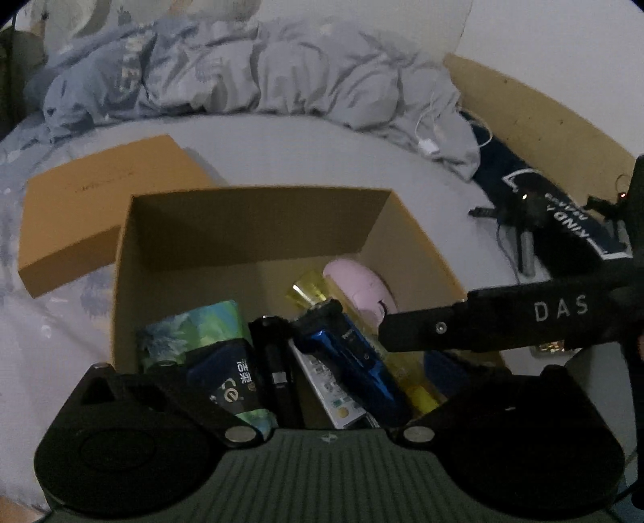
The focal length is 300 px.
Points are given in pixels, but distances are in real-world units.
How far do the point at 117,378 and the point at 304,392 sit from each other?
0.705 feet

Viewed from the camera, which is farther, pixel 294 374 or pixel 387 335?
pixel 294 374

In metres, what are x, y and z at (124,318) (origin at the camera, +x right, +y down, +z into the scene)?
(-0.148, 0.031, 0.172)

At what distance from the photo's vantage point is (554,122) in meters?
0.762

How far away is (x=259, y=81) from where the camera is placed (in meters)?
0.723

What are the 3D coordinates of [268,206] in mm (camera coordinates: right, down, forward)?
(-68, -69, 299)

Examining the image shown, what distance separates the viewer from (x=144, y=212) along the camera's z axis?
0.773 feet

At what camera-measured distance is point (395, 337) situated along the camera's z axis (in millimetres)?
138

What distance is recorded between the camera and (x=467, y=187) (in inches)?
30.60

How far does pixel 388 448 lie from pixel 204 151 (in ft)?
2.034

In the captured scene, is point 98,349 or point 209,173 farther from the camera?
point 209,173

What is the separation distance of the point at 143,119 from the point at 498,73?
1330 mm

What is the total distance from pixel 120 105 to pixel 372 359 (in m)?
0.842

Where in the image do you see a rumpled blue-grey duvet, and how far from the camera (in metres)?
(225,75), 0.638 metres

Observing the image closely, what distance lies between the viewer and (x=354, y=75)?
0.818 m

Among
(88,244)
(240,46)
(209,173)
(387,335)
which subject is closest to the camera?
(387,335)

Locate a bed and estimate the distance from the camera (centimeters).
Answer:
(322, 161), 62.1 centimeters

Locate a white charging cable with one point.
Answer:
[428, 145]

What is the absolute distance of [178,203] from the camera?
0.249m

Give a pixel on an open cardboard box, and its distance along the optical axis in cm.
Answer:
(257, 224), 31.1 cm

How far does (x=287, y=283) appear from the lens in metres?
0.352
